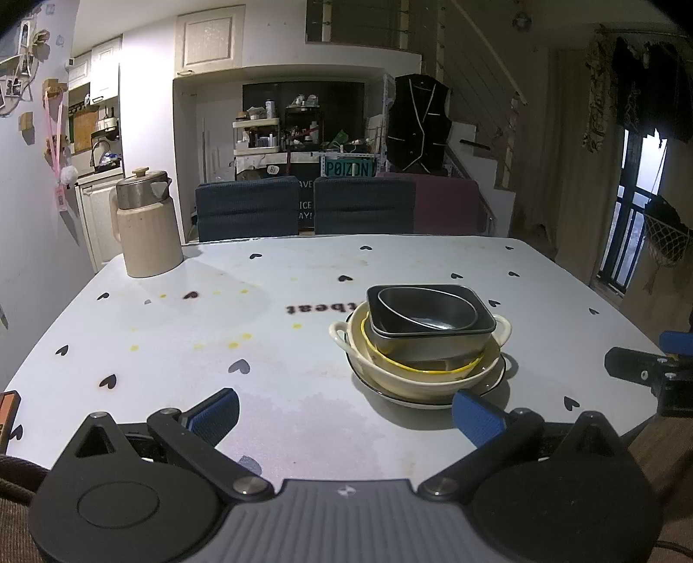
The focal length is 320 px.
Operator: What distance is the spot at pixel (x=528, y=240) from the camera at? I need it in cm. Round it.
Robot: 276 centimeters
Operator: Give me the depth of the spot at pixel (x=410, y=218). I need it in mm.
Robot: 1230 millimeters
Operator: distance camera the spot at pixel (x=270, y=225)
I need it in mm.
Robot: 1169 millimeters
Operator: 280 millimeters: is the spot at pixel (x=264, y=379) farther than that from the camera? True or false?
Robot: true
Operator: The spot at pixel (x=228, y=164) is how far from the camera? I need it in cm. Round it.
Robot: 244 centimeters
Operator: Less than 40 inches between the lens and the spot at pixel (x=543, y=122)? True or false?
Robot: false
